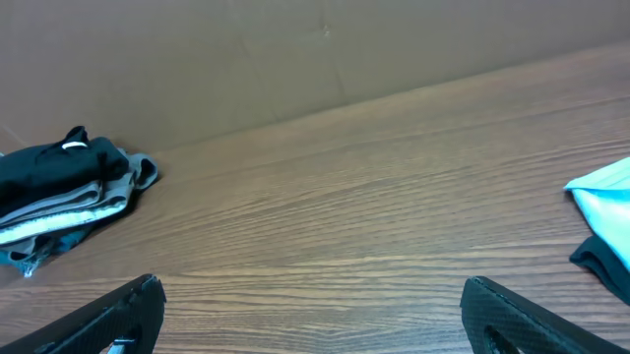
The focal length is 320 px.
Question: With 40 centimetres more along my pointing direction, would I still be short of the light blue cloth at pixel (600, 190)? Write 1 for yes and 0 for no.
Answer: 0

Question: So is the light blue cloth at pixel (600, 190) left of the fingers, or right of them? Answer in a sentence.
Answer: Relative to the end effector, the light blue cloth at pixel (600, 190) falls on the right.

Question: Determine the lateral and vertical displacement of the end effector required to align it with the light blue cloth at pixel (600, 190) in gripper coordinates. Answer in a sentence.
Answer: The sideways and vertical offset from the gripper's axis to the light blue cloth at pixel (600, 190) is 24.5 centimetres right and 5.2 centimetres down.

